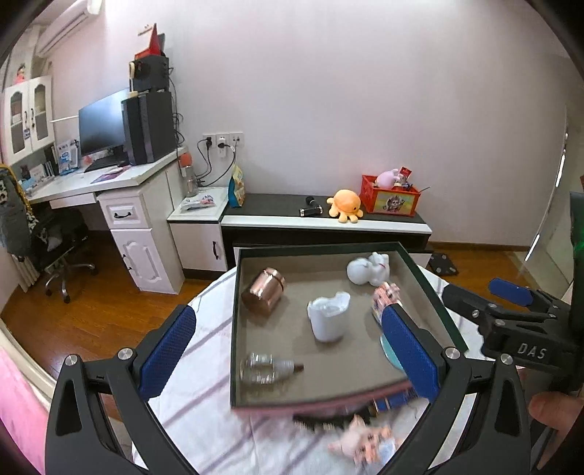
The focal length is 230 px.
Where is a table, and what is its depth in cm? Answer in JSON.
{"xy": [204, 420], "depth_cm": 17.6}
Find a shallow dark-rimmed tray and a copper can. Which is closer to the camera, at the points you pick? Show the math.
Shallow dark-rimmed tray: at (235, 322), depth ≈ 24.2 cm
Copper can: at (264, 295), depth ≈ 28.6 cm
Comparison: 24.2 < 28.6
Answer: shallow dark-rimmed tray
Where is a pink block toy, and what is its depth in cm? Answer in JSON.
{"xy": [385, 298], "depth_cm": 27.2}
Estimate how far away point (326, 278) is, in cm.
36.8
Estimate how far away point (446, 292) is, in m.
0.129
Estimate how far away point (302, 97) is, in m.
1.065
